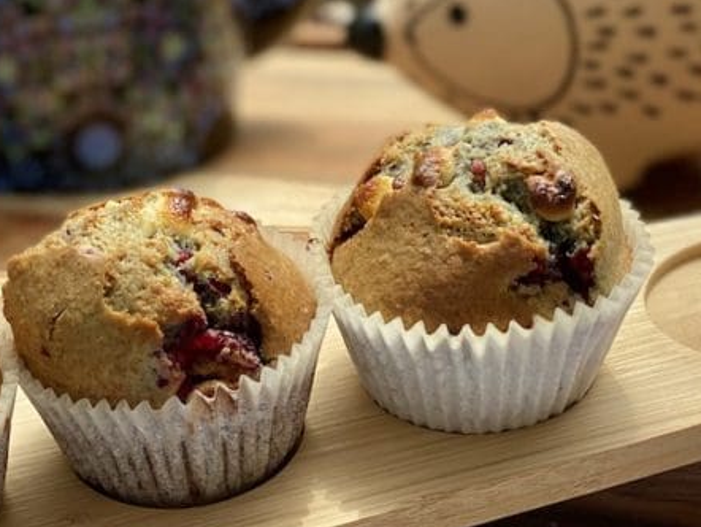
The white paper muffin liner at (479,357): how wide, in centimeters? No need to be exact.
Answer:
Probably around 6 centimeters.
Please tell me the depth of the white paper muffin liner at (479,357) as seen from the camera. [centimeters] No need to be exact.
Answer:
I'd say 53 centimeters.
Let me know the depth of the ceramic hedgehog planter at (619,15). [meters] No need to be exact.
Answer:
It's roughly 0.64 meters from the lens.
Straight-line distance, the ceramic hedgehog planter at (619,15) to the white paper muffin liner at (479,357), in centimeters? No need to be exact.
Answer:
I'd say 14 centimeters.
